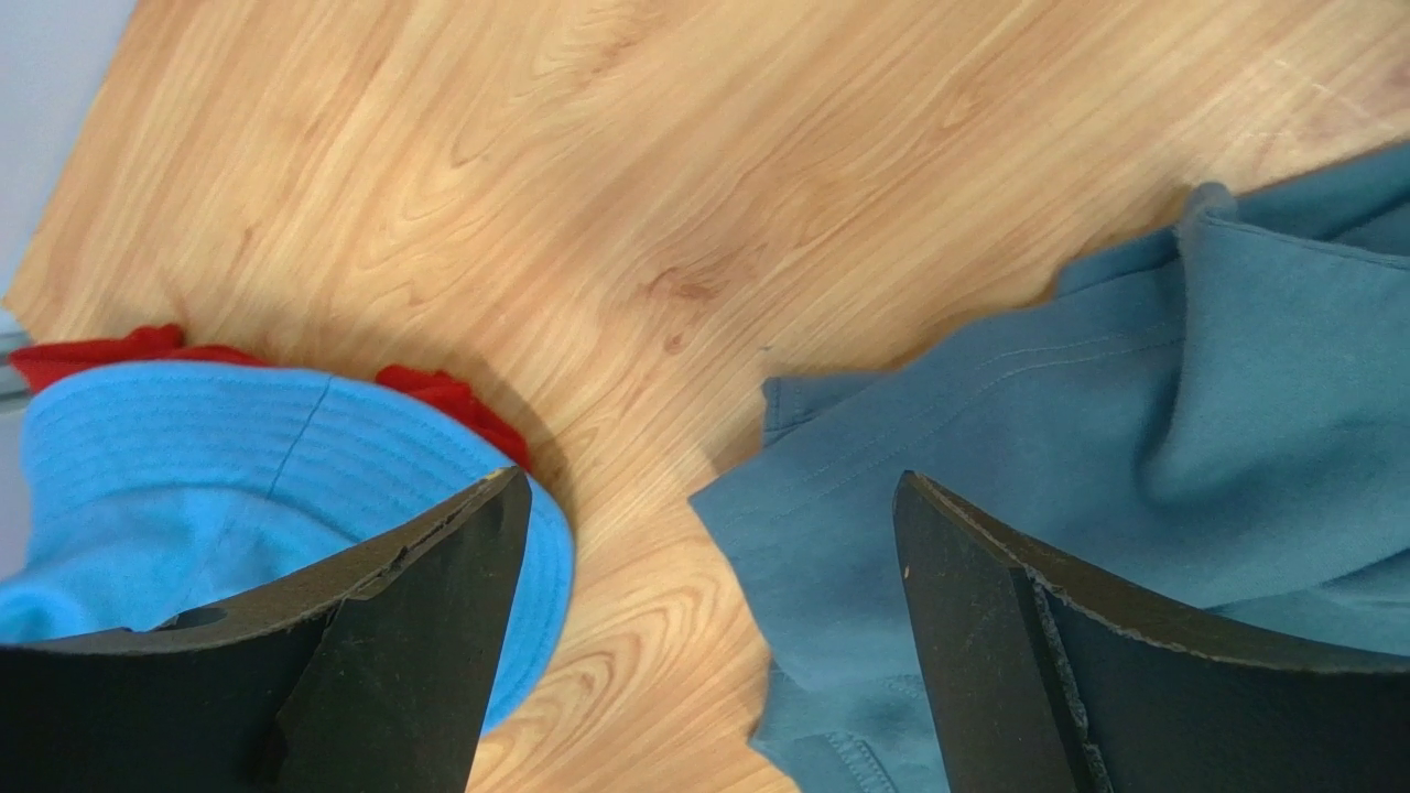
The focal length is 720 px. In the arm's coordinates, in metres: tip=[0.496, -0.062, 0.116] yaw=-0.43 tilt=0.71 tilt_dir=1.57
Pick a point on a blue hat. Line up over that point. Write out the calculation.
Blue hat: pixel (217, 471)
Spot straight below the gripper: (803, 404)
Gap right in the image ≈ -0.197 m
Gap up in the image ≈ -0.031 m
Image right, in the arm's axes = (cos(yaw), sin(yaw)) = (cos(-0.43), sin(-0.43)) = (0.909, -0.417)
Image up, in the arm's axes = (-sin(yaw), cos(yaw)) = (0.417, 0.909)
Move = gap right · image right + gap up · image up = -0.197 · (0.909, -0.417) + (-0.031) · (0.417, 0.909) = (-0.192, 0.054) m
Goal = tip + move = (0.496, -0.062) + (-0.192, 0.054) = (0.304, -0.008) m
Length of the move = √((-0.192)² + 0.054²) = 0.199 m
Lined up to begin with (within 0.02 m)? 0.199 ≥ 0.02, so no
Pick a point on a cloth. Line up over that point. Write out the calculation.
Cloth: pixel (1162, 416)
Spot straight below the gripper: (803, 404)
Gap right in the image ≈ 0.097 m
Gap up in the image ≈ 0.008 m
Image right, in the arm's axes = (cos(yaw), sin(yaw)) = (cos(-0.43), sin(-0.43)) = (0.909, -0.417)
Image up, in the arm's axes = (-sin(yaw), cos(yaw)) = (0.417, 0.909)
Move = gap right · image right + gap up · image up = 0.097 · (0.909, -0.417) + 0.008 · (0.417, 0.909) = (0.092, -0.033) m
Goal = tip + move = (0.496, -0.062) + (0.092, -0.033) = (0.588, -0.095) m
Length of the move = √(0.092² + (-0.033)²) = 0.098 m
Lined up to begin with (within 0.02 m)? 0.098 ≥ 0.02, so no
